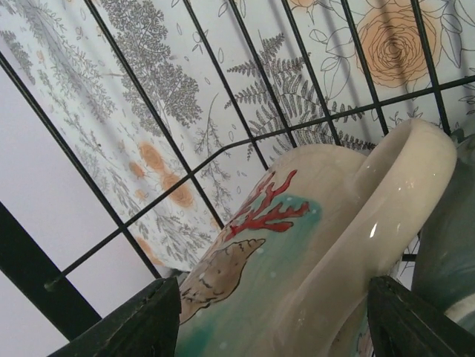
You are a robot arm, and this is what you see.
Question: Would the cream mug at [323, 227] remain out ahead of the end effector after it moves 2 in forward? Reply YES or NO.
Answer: NO.

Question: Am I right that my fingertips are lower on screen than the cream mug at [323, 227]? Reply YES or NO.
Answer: YES.

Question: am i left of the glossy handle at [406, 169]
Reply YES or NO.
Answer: YES.

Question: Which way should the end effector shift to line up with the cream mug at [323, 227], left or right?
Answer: Right.

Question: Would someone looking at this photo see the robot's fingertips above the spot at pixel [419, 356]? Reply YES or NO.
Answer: YES.

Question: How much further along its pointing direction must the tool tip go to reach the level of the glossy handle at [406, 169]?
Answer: About 0.019 m.

